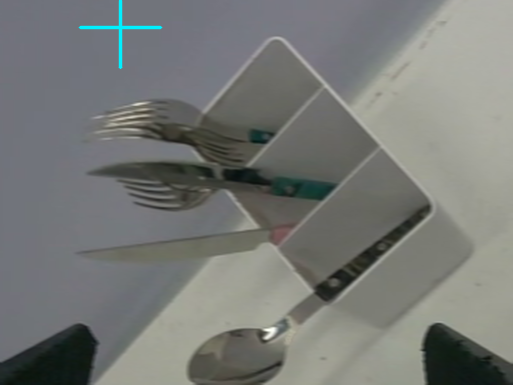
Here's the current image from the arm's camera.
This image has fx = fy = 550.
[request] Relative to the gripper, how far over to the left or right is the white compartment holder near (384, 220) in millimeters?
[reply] right: 81
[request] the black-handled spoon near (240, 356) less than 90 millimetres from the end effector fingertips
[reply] no
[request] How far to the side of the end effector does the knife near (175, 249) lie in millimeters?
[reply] left: 55
